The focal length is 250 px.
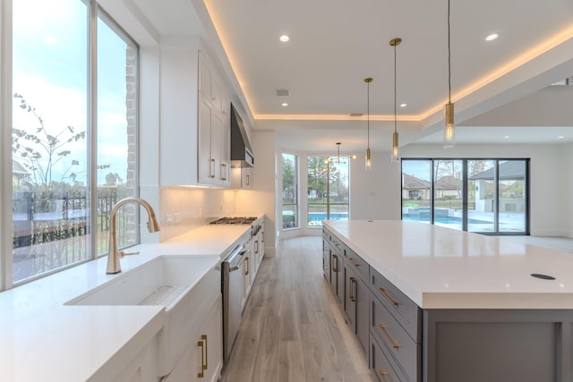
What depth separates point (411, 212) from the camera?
328 inches

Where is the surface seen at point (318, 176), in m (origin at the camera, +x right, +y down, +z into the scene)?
(1.03, -0.47, 8.27)

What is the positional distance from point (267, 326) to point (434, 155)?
25.6 feet

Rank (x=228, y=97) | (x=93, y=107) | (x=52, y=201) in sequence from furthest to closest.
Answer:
(x=228, y=97) → (x=93, y=107) → (x=52, y=201)

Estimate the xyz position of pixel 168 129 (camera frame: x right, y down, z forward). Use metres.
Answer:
(-1.06, -0.55, 2.28)

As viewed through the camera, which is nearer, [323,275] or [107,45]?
[107,45]

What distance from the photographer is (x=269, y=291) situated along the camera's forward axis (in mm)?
3492

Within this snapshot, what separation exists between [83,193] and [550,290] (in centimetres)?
257

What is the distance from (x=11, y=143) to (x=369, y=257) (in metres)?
2.05

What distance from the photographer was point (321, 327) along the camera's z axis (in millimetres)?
2578

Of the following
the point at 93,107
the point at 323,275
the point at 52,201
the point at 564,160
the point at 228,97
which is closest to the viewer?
the point at 52,201

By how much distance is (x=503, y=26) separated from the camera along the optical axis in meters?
2.53

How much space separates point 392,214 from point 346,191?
1.63 m

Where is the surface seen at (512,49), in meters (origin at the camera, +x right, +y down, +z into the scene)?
(2.63, -1.65, 2.96)

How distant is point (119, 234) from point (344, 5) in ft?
8.87

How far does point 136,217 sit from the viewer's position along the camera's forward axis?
2227mm

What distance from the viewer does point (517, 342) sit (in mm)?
1104

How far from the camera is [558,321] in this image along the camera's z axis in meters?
1.08

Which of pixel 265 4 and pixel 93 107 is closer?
pixel 93 107

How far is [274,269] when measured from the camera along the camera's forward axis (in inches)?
176

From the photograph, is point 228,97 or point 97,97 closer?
point 97,97

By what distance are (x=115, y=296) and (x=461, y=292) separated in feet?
5.45

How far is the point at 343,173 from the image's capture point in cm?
837
